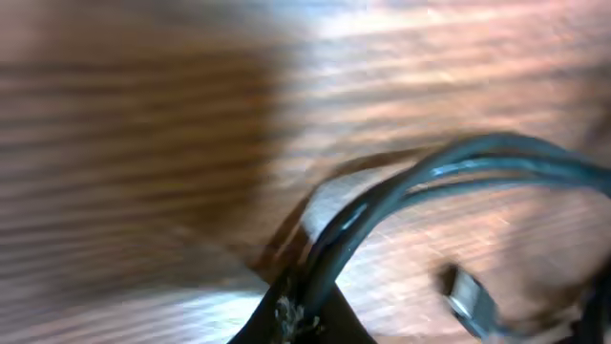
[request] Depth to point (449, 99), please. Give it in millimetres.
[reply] Somewhere near 87 millimetres.
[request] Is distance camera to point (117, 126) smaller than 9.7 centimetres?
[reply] yes
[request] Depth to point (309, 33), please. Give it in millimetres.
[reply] The camera is 72 millimetres from point (309, 33).
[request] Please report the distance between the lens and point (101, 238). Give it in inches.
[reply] Its depth is about 3.0 inches.
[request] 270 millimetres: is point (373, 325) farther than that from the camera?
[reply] no
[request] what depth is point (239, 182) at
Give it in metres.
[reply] About 0.080 metres from the camera.
